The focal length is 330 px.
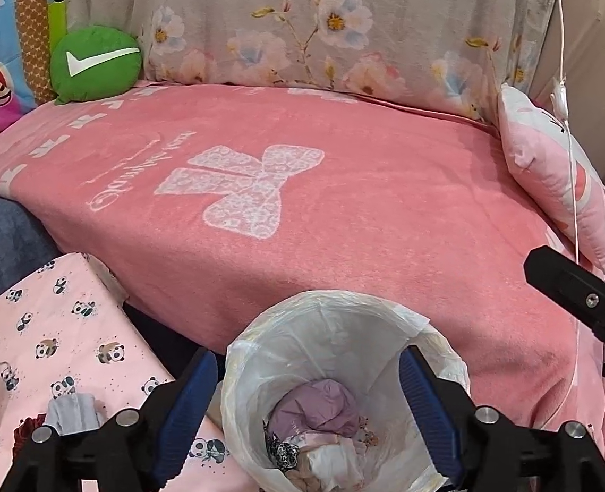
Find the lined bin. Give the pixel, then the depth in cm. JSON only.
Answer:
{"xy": [344, 410], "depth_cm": 43.9}

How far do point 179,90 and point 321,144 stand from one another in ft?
1.930

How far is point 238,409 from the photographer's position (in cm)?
27.2

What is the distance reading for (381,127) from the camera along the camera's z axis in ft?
2.321

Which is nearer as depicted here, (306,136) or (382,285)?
(382,285)

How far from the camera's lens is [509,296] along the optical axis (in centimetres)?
36.5

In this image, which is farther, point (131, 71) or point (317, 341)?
point (131, 71)

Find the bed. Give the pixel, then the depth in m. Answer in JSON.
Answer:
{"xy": [302, 216], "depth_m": 0.449}

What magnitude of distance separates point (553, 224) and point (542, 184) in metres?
0.139

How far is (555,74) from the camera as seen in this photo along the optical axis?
55.7 cm

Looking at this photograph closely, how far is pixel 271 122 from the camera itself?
0.686 metres

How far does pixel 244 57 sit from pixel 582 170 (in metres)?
0.931

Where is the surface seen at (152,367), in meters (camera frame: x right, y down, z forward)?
(-0.162, 0.128, 0.306)

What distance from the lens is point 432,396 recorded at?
0.085m

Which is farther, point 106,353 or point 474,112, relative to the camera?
point 474,112

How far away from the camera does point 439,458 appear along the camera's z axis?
2.81 inches

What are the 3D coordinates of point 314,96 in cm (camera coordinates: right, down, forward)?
(3.1, -41.3, 84.0)

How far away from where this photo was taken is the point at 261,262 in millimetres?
387

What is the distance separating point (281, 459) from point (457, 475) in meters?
0.408
